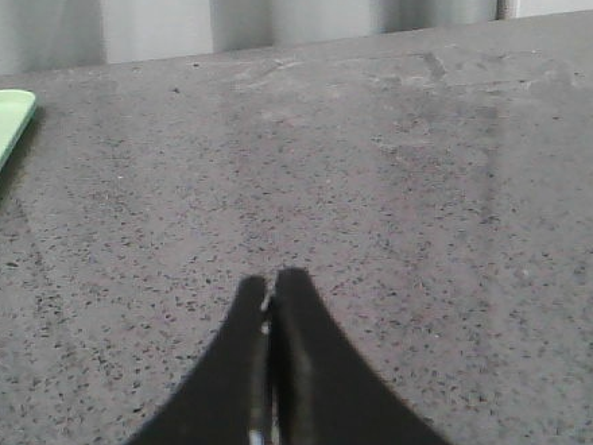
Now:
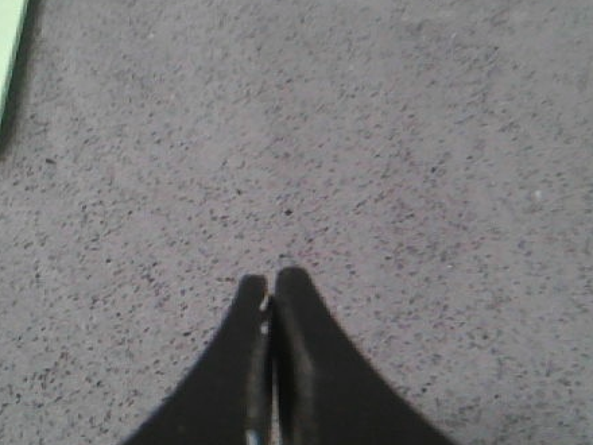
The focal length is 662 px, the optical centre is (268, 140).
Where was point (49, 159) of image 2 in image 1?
[10, 263]
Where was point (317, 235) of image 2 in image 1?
hidden
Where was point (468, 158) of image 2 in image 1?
[449, 245]
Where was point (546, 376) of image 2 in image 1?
[556, 434]
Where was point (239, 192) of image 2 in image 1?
[208, 281]
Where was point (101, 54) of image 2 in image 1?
[80, 181]
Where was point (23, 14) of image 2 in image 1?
[9, 151]
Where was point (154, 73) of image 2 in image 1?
[130, 192]
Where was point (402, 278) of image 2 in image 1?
[384, 348]
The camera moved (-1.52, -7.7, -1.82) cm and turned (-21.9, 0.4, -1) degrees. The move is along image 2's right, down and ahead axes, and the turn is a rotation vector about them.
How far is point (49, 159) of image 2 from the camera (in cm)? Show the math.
Same point in image 1: (10, 263)
Lens distortion: small
With the camera's turn undone = (10, 263) rotated by (21.9, -0.4, 1) degrees = (4, 2)
Disparity in y = 2 - 159 = -157 px
Pixels from centre = 2 - 140 = -138 px
Depth = (focal length × move down - pixels from centre × move ahead) / disparity = (662 × (-7.7) - (-138) × (-1.82)) / (-157) = (-5097.4 - 251.16) / (-157) = -5348.56 / (-157) = 34.1 cm
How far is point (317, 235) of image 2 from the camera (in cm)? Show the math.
Same point in image 1: hidden, so can't triangulate
Depth by eye ≈ 29.4 cm
